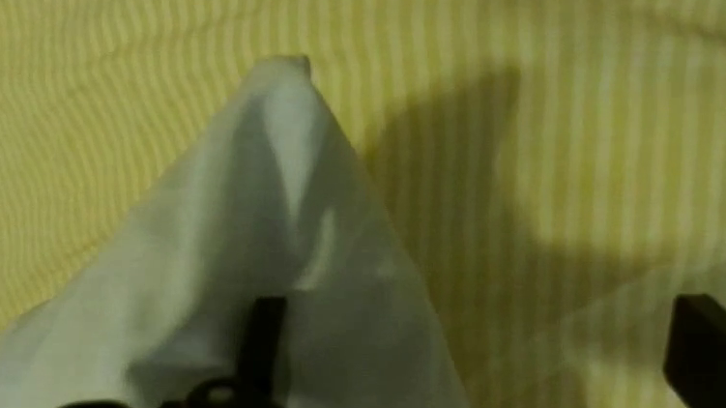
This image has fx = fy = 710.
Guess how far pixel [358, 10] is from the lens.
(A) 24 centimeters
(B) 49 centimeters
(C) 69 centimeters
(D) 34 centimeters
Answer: (A)
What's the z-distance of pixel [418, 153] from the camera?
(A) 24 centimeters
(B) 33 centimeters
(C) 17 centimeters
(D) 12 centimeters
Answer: (A)
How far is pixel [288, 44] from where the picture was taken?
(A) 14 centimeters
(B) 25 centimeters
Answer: (B)
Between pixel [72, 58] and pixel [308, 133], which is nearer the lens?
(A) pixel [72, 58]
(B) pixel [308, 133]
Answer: (B)
